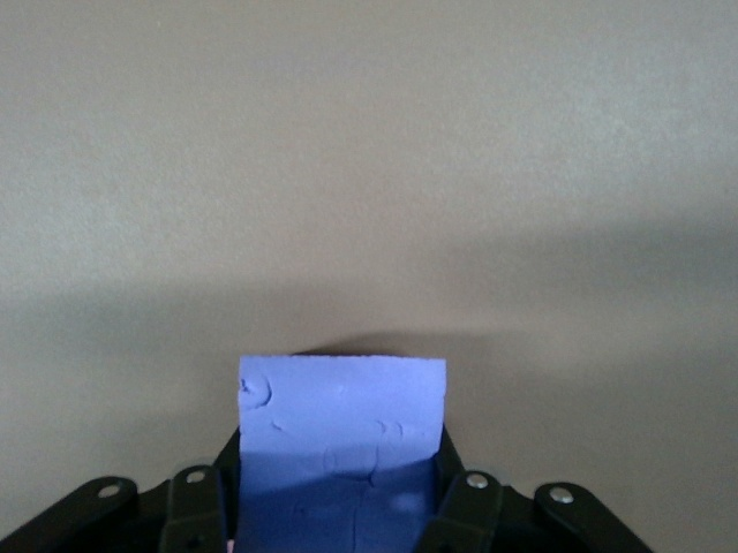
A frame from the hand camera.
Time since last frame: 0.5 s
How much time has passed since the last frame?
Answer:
It has been 0.5 s since the last frame.
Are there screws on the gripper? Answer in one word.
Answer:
Yes
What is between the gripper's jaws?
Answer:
A blue block is between the gripper's black jaws.
Would the purple block near (343, 442) be more than 10 centimetres from the camera in this shot? Yes or no?
Answer:
yes
camera to the spot at (234, 365) distance pls
Answer:
18.2 centimetres
Tell me how far into the scene the spot at (137, 38) sits, measured from the camera.
Answer:
17.0 centimetres
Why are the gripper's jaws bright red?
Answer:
The gripper's jaws are actually black, not bright red.
